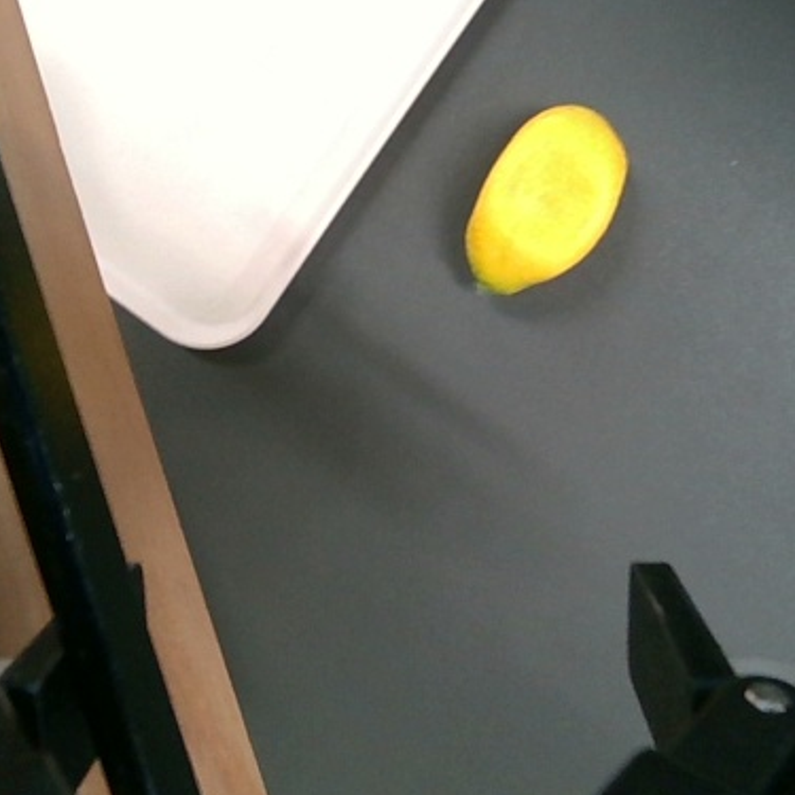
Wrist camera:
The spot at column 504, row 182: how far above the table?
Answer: 3.5 cm.
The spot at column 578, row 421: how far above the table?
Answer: 0.0 cm.
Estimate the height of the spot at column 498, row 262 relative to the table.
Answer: 3.3 cm.
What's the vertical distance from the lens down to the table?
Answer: 37.2 cm.
